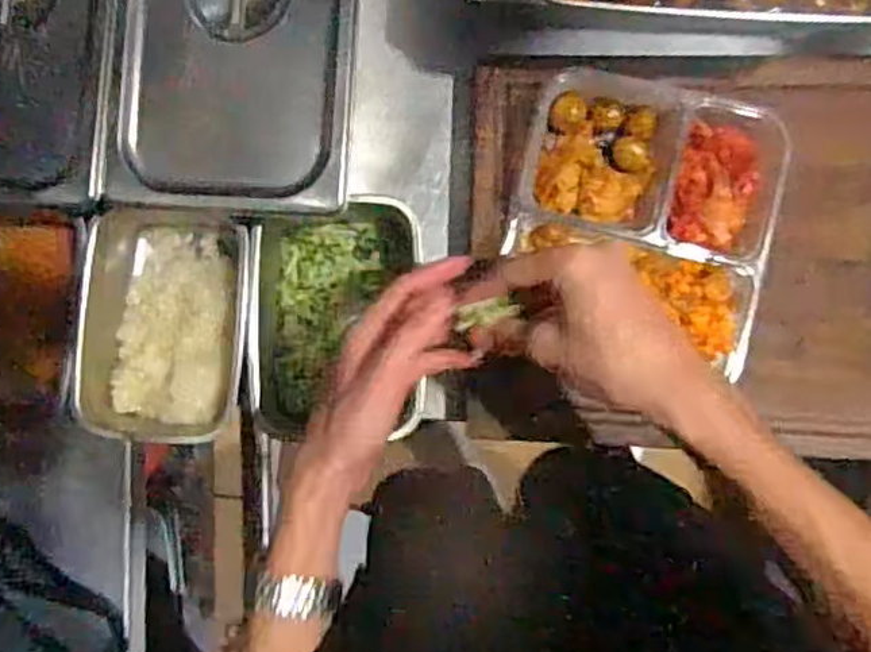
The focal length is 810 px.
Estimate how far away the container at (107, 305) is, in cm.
66.6
